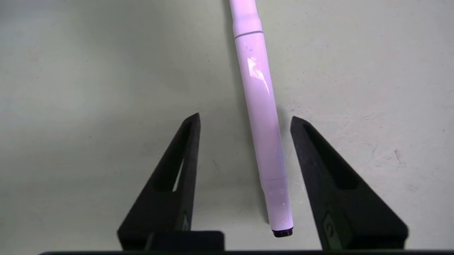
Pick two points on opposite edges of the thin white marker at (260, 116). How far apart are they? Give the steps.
True size ≈ 1.6 cm
Endpoints: (249, 119), (277, 114)
Size in the image = √((277 − 249)² + (119 − 114)²) = 28 px
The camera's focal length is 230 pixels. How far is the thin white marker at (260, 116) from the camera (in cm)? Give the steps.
Depth = focal length × true size ÷ size in the image = 230 × 1.6 ÷ 28 = 13.1 cm
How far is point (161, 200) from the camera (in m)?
0.079
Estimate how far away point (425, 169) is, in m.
0.141
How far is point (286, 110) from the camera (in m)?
0.139
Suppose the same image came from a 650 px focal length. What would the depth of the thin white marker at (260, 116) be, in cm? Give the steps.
Depth = focal length × true size ÷ size in the image = 650 × 1.6 ÷ 28 = 37.1 cm
